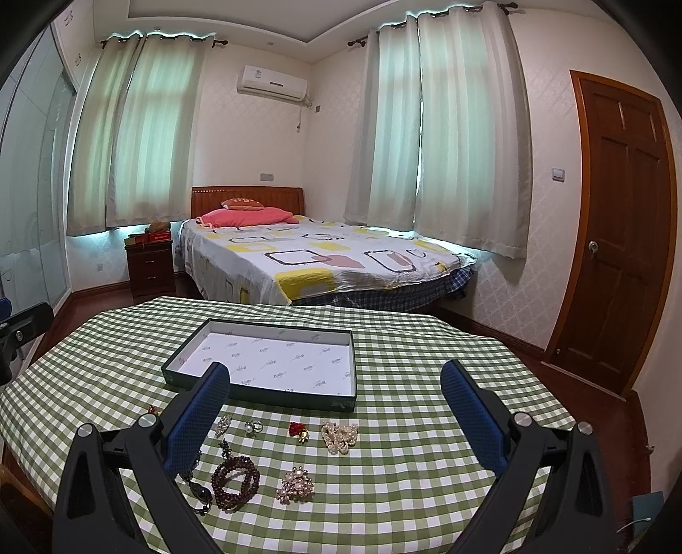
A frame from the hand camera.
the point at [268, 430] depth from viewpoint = 324 millimetres.
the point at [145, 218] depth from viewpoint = 1966 millimetres.
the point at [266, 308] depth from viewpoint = 733 millimetres.
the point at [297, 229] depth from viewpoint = 2033 millimetres.
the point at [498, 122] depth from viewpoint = 1184 millimetres.
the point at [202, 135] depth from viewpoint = 2125 millimetres.
